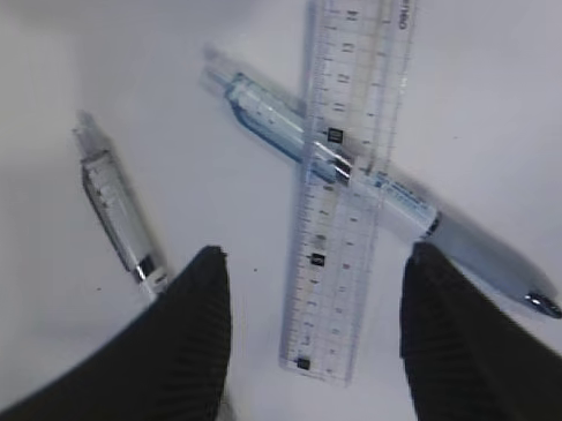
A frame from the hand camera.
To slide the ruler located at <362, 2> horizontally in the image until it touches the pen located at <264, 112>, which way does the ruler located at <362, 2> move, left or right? Left.
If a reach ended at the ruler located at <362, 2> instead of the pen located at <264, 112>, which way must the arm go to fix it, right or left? Left.
